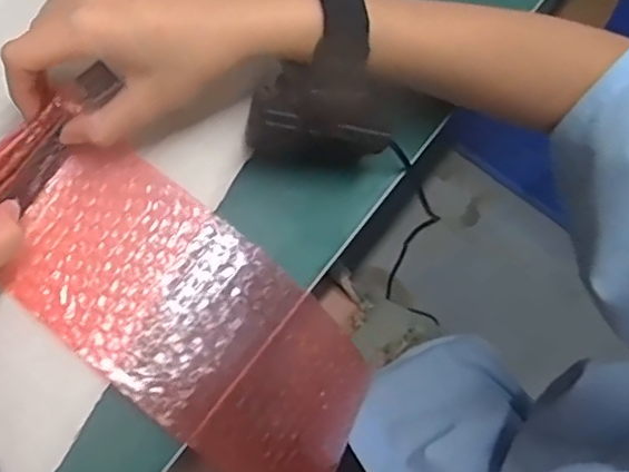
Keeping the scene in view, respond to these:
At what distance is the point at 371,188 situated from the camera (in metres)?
0.367

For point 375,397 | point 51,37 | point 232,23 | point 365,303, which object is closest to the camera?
point 51,37

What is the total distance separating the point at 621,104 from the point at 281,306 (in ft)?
0.627

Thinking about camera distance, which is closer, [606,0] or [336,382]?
[336,382]

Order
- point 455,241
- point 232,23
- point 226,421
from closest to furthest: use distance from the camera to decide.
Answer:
point 232,23 → point 226,421 → point 455,241

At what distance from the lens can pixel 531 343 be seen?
1.250m

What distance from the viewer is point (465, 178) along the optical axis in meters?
1.195

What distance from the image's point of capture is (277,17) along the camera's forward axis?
29.3 centimetres

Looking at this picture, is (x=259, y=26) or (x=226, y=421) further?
(x=226, y=421)

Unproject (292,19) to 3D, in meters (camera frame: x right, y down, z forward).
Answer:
(-0.012, -0.103, 0.293)

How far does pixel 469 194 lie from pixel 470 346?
68.6 cm

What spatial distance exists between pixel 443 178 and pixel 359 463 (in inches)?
31.33

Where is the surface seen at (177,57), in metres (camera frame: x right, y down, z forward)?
(-0.064, -0.083, 0.281)

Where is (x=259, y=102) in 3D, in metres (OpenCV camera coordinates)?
(-0.031, -0.072, 0.333)

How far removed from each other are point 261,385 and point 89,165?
0.148 meters

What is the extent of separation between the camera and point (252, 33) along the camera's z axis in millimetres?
291

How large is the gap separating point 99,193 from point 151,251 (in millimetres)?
44

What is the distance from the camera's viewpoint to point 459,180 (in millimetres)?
1201

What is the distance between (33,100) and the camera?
287mm

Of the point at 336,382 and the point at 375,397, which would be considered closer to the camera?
the point at 336,382

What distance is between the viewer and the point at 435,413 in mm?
506

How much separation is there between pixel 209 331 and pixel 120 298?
47 mm

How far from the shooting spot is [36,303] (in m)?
0.304
